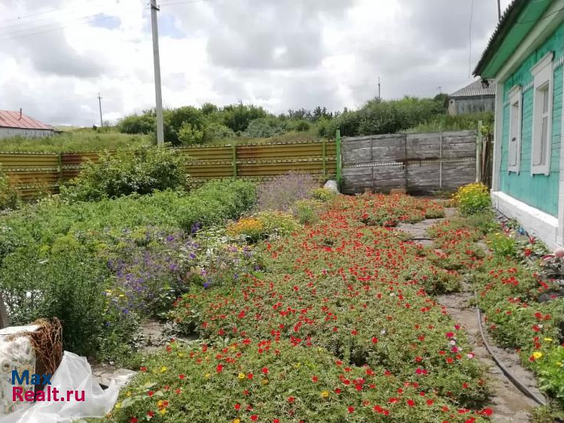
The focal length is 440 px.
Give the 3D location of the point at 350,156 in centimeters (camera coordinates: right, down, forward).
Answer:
(222, -177, 1439)

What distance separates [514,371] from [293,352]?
1.71 m

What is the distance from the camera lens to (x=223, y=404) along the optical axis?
2739mm

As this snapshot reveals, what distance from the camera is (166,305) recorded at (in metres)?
4.87

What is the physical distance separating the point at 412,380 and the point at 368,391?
0.40m

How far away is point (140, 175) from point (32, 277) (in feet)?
28.8

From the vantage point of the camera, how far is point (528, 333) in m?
3.69

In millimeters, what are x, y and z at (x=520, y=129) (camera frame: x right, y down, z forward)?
(4190, -1435, 7786)

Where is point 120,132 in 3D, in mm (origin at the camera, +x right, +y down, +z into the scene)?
(-13250, -6443, 36323)

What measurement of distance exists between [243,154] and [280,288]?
36.3 feet

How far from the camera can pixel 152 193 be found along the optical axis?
11995 millimetres

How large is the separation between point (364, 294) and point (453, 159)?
33.5 feet

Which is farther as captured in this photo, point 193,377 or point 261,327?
point 261,327

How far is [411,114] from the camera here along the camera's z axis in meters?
26.2

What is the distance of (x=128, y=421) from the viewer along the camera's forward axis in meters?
2.65

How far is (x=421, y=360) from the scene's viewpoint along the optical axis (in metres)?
3.34

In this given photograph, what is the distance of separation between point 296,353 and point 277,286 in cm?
167

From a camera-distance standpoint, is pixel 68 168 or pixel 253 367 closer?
pixel 253 367

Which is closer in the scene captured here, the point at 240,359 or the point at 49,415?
the point at 49,415

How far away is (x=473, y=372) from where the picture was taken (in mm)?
3222

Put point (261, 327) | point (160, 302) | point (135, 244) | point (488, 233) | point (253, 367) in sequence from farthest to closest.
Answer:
point (488, 233)
point (135, 244)
point (160, 302)
point (261, 327)
point (253, 367)

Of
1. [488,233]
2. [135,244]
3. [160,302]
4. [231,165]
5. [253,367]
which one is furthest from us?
[231,165]

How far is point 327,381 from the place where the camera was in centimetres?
291
